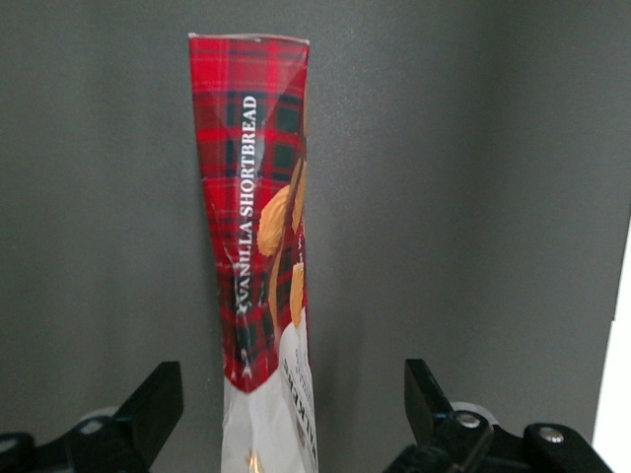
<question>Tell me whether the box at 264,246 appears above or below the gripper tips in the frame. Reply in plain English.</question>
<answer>The box at 264,246 appears above the gripper tips in the frame.</answer>
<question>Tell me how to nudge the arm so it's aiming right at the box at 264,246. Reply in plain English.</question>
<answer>The horizontal and vertical correction to target the box at 264,246 is 0.6 centimeters left and 5.5 centimeters up.</answer>
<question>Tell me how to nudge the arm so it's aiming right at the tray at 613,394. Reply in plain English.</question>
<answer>The horizontal and vertical correction to target the tray at 613,394 is 23.1 centimeters right and 7.9 centimeters down.</answer>
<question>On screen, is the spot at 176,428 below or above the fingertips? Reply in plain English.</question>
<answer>The spot at 176,428 appears below the fingertips in the image.</answer>
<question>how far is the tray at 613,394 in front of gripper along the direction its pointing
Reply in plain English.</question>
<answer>Along the gripper's pointing direction, the tray at 613,394 lies ahead of the fingertips by 10.5 centimeters.</answer>
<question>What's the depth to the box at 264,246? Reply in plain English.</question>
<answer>The distance from the camera to the box at 264,246 comes out to 13.1 centimeters.</answer>
